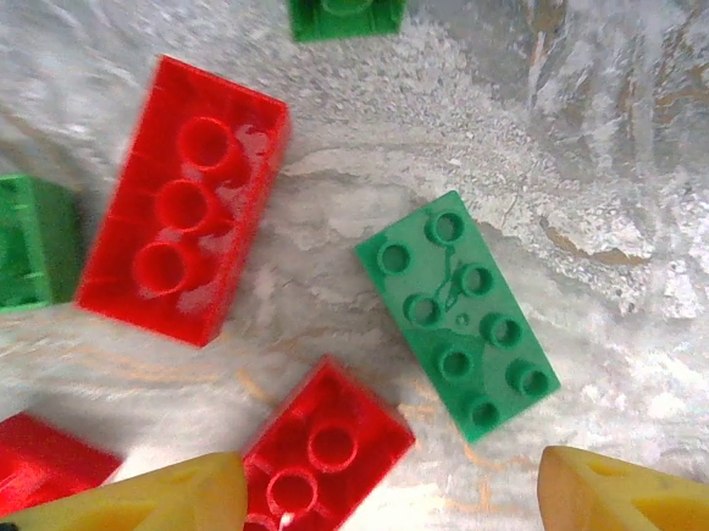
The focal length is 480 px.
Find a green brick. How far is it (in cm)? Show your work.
Position in the image: (457, 314)
Edge pixels: (404, 218), (517, 415)
Span in the image = sqrt((517 - 404)^2 + (415 - 218)^2) = 227 px
Actual span: about 6.3 cm
Distance from the camera = focal length * actual span / span in the image = 480 * 6.3 / 227 = 13.3 cm
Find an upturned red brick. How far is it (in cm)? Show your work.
Position in the image: (316, 453)
Edge pixels: (253, 446), (341, 524)
Span in the image = sqrt((341 - 253)^2 + (524 - 446)^2) = 118 px
Actual span: about 3.1 cm
Distance from the camera = focal length * actual span / span in the image = 480 * 3.1 / 118 = 12.6 cm
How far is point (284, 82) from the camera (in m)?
0.137
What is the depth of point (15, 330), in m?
0.133
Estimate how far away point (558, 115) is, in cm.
14.8
